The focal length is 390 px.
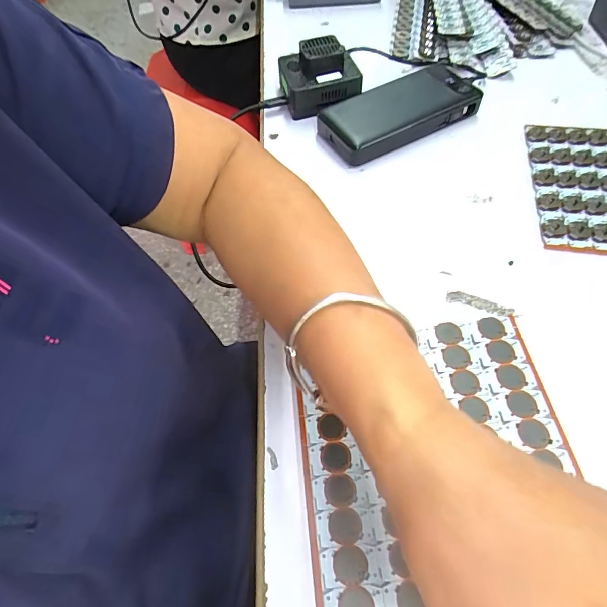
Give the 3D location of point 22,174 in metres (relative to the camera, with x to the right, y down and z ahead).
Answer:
(-0.116, -0.053, 0.160)

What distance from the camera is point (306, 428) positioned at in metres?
0.247

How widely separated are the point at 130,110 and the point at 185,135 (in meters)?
0.033

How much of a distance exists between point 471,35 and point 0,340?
0.584m

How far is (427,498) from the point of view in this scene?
0.377 feet

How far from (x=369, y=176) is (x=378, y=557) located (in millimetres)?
308

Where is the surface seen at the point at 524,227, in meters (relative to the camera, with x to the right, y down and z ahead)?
(0.187, -0.064, 0.326)

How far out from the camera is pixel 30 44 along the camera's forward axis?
0.521 ft

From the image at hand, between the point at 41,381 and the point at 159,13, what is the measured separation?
2.801 ft

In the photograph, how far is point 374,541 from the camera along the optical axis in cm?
21.2

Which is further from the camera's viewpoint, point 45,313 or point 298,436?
point 298,436

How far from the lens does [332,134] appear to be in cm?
37.5

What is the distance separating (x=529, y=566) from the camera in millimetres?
97

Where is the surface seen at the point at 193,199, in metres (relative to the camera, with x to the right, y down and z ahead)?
(-0.064, -0.061, 0.226)

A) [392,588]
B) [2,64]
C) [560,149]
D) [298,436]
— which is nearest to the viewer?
[2,64]

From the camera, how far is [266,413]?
0.840 ft

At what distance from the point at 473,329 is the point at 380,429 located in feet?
0.565

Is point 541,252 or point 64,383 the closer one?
point 64,383

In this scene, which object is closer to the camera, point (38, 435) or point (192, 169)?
point (38, 435)

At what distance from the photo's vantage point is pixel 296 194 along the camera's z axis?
0.213m

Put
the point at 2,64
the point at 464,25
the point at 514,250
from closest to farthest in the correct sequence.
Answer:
the point at 2,64
the point at 514,250
the point at 464,25

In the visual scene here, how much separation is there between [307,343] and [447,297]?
16.7 cm

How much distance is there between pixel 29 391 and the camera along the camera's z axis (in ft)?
0.519
